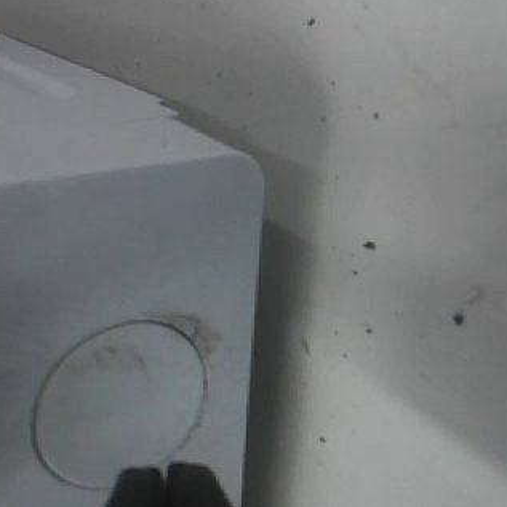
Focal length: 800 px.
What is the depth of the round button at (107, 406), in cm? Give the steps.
Actual size ≈ 3.7 cm
Endpoints: (32, 439), (205, 364)
Size in the image = sqrt((205 - 32)^2 + (439 - 364)^2) = 189 px
Depth = focal length * actual size / size in the image = 800 * 3.7 / 189 = 15.7 cm
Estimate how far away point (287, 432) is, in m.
0.191
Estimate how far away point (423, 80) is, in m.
0.134
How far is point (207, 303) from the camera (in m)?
0.153
